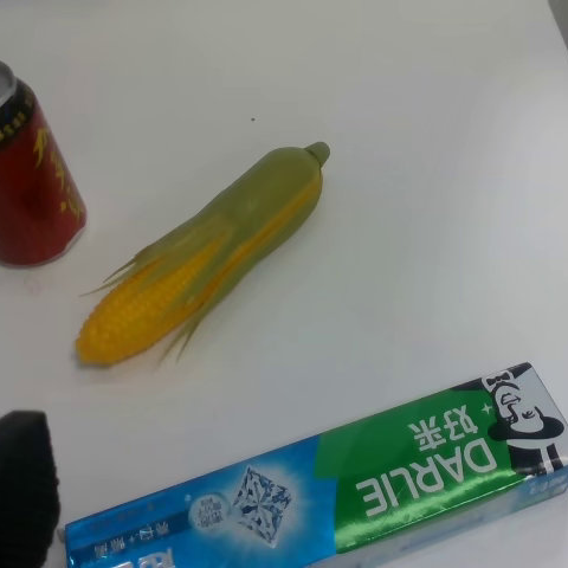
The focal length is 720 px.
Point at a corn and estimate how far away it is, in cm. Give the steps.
Pixel: (199, 258)
Opposite edges: (178, 226), (233, 288)
Apparent size = √((233 − 178)² + (288 − 226)²) = 83 px
Real size ≈ 5.0 cm
Distance from the camera = focal length × real size ÷ apparent size = 720 × 5.0 ÷ 83 = 43.4 cm
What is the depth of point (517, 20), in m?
0.65
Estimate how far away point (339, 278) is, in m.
0.47
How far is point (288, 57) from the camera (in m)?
0.61
